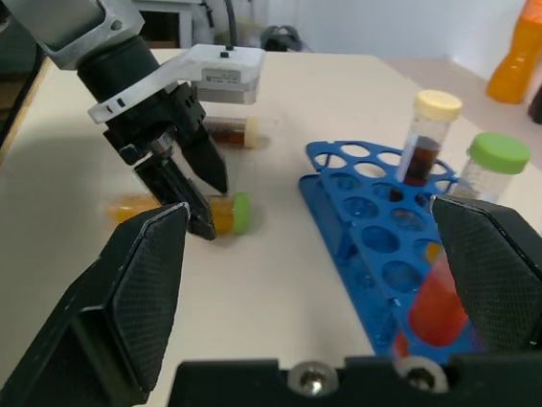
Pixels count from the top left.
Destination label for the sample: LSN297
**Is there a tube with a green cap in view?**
Yes, there is a tube with a green cap in view.

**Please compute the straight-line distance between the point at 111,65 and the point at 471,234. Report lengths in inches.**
8.8 in

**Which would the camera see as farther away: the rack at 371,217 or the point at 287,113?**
the point at 287,113

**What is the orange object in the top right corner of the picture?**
It looks like a bottle.

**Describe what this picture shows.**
A robot gripper reaches toward capped tubes lying on a pale table, with a blue rack holding more tubes to the right, seen from between another gripper's dark fingers.

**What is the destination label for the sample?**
The destination label is LSN297.

